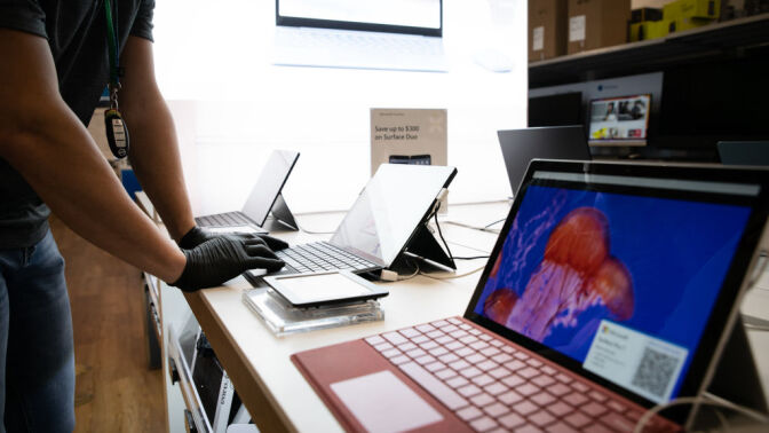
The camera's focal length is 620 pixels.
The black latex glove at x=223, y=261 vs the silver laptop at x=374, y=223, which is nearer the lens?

The black latex glove

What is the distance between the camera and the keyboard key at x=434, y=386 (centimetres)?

Approximately 57.9 cm

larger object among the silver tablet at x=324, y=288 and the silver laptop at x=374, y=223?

The silver laptop

